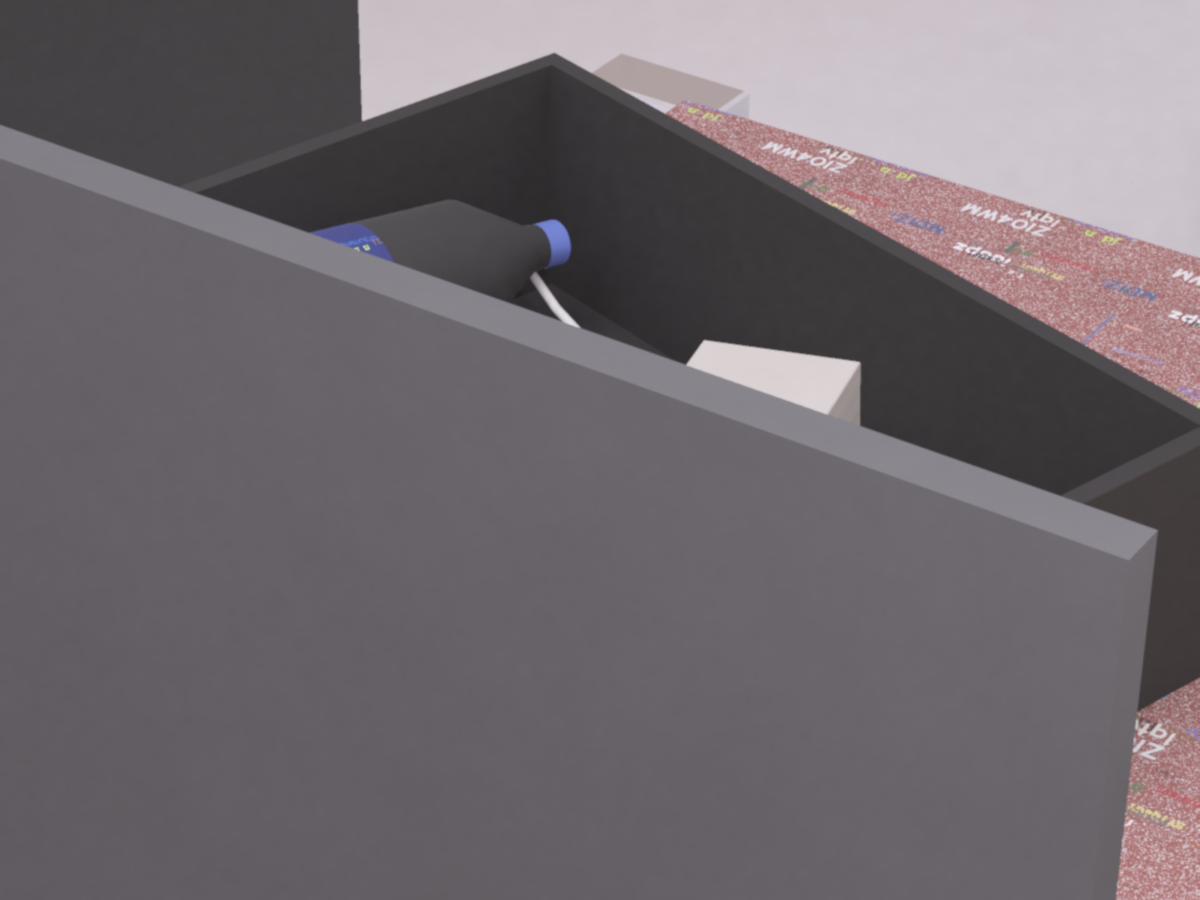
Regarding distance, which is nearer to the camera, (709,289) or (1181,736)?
(1181,736)

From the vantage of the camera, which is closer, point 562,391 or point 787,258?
point 562,391

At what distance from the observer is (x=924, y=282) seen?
2074 millimetres

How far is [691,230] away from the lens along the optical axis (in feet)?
7.349

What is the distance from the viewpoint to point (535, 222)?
7.719ft

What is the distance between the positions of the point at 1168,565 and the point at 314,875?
0.725 m

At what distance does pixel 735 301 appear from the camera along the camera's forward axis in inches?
87.76

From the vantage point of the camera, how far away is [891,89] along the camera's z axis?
463.6 cm

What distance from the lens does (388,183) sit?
88.54 inches

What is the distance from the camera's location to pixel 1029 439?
6.718 feet

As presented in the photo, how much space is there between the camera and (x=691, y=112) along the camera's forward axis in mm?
2615

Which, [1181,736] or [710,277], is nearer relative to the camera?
[1181,736]

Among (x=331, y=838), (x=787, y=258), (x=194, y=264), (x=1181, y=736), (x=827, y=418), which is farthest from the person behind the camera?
(x=787, y=258)

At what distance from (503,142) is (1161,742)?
62.8cm

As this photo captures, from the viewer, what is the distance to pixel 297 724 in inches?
52.44

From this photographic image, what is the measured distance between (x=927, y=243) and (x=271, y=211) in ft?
1.662

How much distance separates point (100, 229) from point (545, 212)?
1.101 meters

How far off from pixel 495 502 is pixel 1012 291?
4.029 ft

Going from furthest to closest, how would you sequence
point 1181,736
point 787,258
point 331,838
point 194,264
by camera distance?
point 787,258 → point 1181,736 → point 331,838 → point 194,264

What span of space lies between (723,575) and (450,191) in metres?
1.150

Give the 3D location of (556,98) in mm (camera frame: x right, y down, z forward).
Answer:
(-29, -233, 2308)

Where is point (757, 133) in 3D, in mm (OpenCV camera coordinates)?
(117, -235, 2587)

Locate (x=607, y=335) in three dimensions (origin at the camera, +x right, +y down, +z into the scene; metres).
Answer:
(0.005, -0.077, 2.331)
